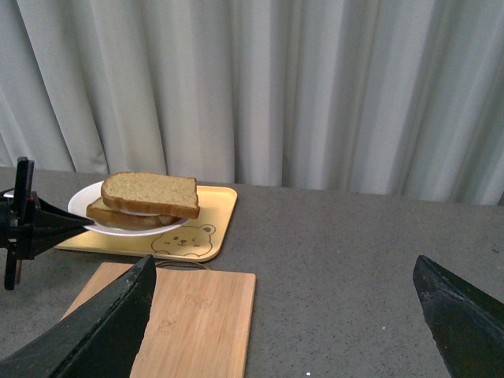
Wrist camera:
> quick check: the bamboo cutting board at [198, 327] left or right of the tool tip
Left
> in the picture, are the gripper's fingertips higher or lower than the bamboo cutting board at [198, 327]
Higher
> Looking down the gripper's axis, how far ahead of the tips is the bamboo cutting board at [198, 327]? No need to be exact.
17 centimeters
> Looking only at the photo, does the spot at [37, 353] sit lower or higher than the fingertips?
Lower
